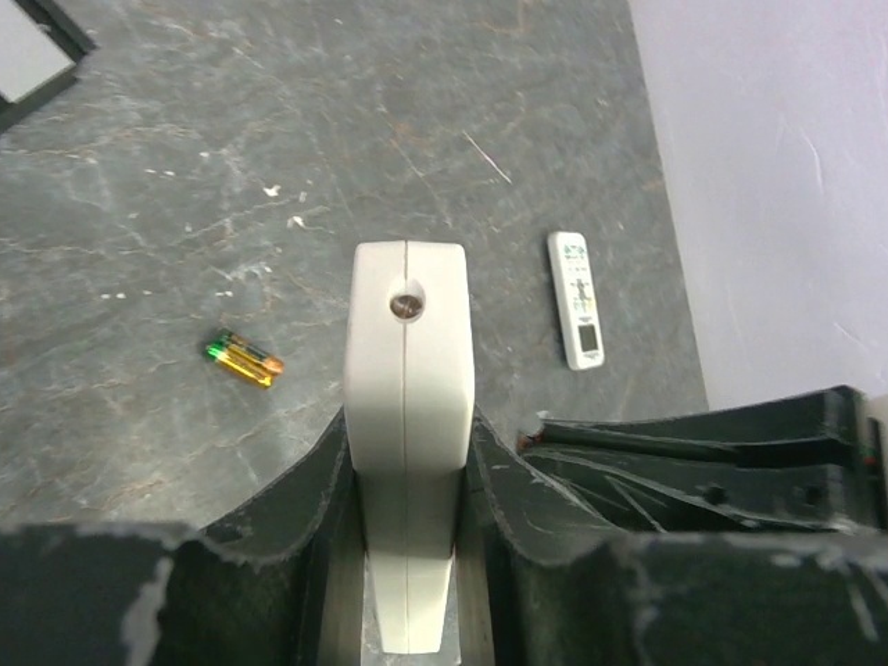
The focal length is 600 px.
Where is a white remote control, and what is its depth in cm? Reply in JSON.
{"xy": [566, 243], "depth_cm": 57.2}
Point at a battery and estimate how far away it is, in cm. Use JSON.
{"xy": [235, 354], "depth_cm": 34.2}
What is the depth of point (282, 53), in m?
0.401
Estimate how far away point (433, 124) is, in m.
0.495
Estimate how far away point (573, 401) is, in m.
0.578
